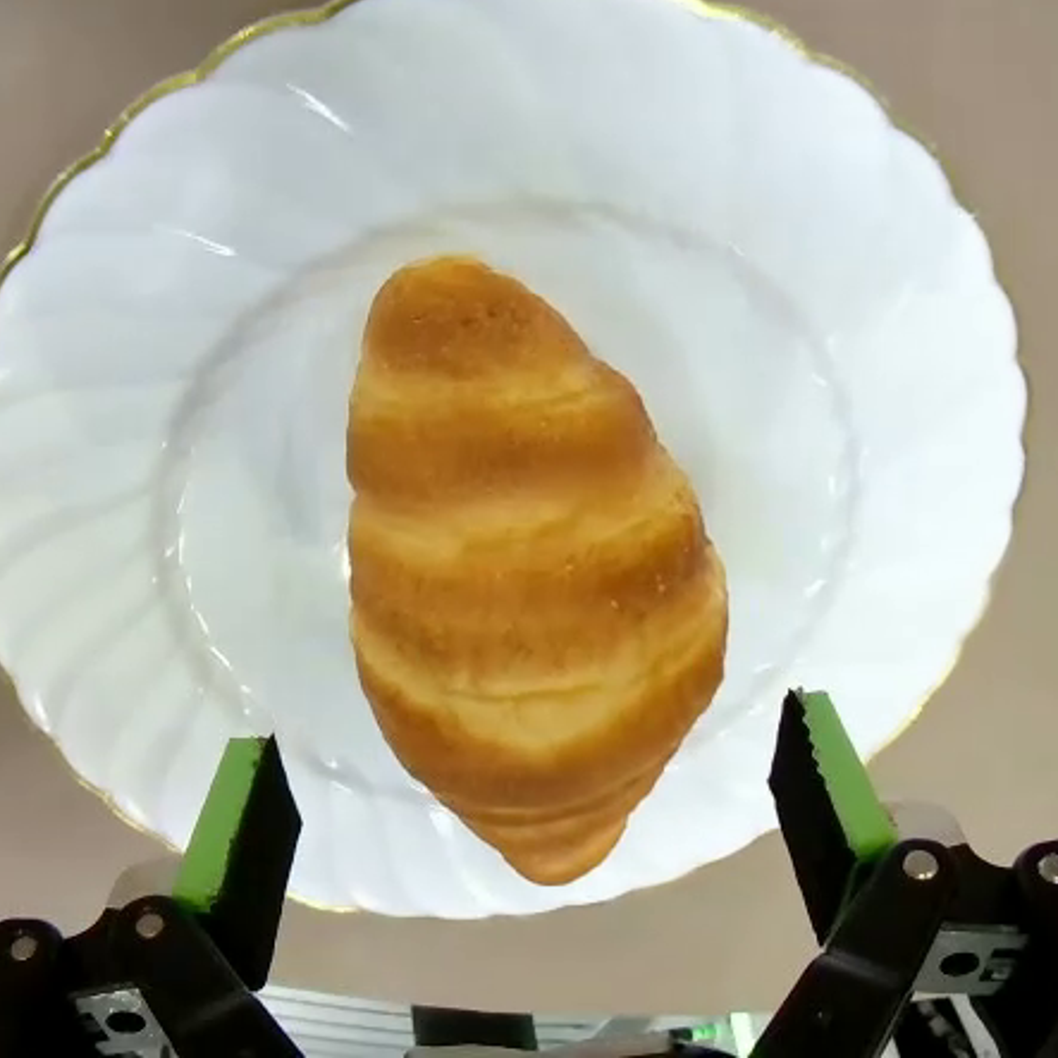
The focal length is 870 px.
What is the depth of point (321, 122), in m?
0.12
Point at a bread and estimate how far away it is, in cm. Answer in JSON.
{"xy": [531, 555], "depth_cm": 13.0}
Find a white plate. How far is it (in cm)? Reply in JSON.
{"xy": [80, 438], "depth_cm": 14.5}
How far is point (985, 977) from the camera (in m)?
0.08
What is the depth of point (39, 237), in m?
0.12
